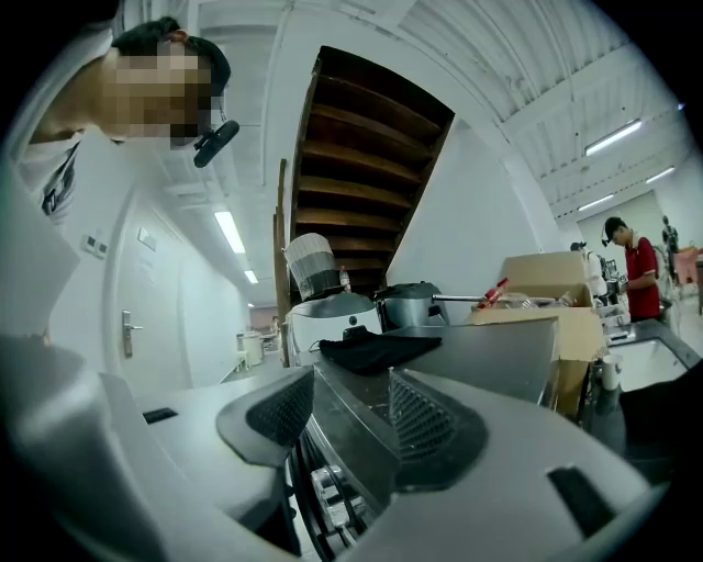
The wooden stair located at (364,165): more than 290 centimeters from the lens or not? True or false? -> False
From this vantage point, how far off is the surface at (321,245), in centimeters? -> 113.4
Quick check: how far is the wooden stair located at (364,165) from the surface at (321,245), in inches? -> 30.4
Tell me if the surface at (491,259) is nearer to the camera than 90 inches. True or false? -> True
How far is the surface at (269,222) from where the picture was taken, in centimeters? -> 241.6
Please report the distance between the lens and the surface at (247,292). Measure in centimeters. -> 447.7
